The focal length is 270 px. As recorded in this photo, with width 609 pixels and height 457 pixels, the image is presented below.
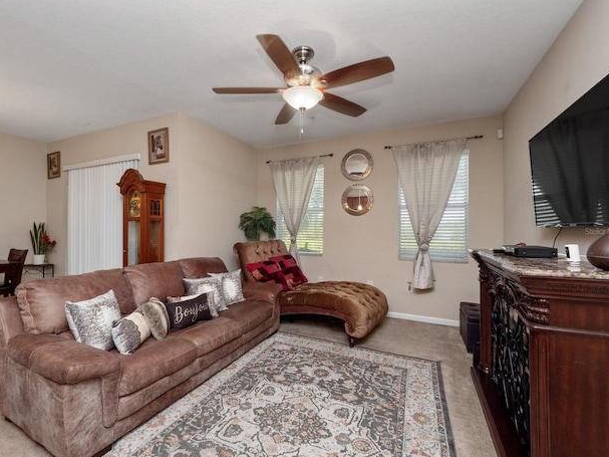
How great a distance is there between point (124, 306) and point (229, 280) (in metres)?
1.03

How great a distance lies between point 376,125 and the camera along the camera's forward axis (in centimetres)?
387

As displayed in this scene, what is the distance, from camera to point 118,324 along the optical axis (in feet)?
6.01

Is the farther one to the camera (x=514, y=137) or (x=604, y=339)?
(x=514, y=137)

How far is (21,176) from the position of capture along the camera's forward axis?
422cm

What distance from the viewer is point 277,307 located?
126 inches

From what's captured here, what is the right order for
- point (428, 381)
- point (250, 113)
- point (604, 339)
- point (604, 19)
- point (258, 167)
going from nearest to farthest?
point (604, 339)
point (604, 19)
point (428, 381)
point (250, 113)
point (258, 167)

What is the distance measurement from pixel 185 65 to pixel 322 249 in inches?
122

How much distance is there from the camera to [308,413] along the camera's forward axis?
1.83 metres

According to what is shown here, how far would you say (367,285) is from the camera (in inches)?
145

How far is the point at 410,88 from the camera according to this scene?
2863 mm

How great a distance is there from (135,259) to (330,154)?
125 inches

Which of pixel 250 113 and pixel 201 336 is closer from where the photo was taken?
pixel 201 336

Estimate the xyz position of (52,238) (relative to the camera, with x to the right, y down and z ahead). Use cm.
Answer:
(-417, 17, 444)

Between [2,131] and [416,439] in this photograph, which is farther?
[2,131]

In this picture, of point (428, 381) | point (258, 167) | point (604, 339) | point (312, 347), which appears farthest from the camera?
point (258, 167)

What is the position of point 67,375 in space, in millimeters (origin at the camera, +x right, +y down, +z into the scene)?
(-1140, 706, 1284)

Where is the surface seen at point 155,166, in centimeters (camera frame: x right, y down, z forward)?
(-196, -81, 354)

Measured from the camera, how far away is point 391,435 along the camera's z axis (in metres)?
1.64

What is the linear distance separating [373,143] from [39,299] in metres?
4.10

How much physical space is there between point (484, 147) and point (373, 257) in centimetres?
208

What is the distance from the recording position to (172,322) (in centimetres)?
225

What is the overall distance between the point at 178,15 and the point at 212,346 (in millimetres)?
2421
